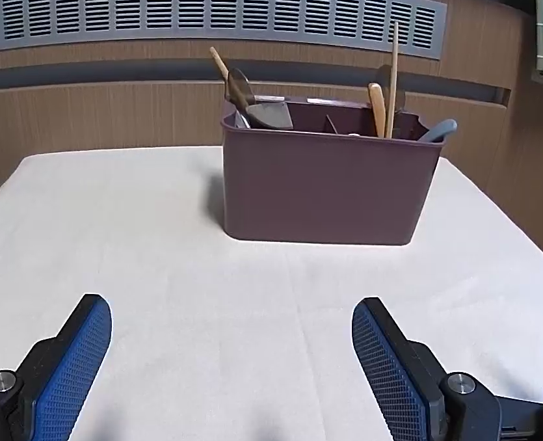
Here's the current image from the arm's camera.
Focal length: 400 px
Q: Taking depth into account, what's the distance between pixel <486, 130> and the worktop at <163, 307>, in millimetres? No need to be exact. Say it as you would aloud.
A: five hundred thirty-nine millimetres
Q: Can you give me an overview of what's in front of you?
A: I see a broad surface covered in white, with a container of kitchen utensils standing towards the back. Behind it is a wood-look panel with a metal vent along the top. My two gripper fingers are open in the foreground, with nothing between them.
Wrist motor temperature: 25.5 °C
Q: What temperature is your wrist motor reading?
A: My wrist motor is reading 25.5 °C.
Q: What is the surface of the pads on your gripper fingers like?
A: The pads have a fine, grid-like texture.
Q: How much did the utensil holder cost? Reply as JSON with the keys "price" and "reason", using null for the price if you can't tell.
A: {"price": null, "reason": "The photo shows no price tag or receipt, so I can't tell what it cost."}
